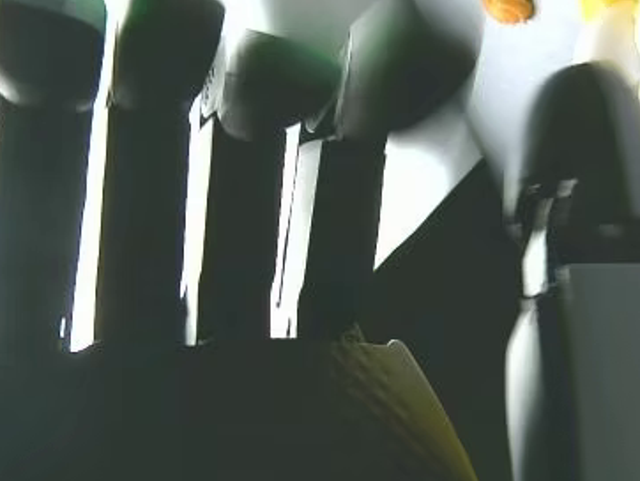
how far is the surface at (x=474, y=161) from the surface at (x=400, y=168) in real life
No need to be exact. Around 0.12 metres, point to point.
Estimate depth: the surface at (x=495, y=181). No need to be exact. Roughly 0.73 metres.
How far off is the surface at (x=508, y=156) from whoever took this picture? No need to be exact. I'd estimate 0.63 metres.
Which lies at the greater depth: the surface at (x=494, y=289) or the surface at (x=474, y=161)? Looks like the surface at (x=494, y=289).
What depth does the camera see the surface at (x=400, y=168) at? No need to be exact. About 0.64 metres from the camera.
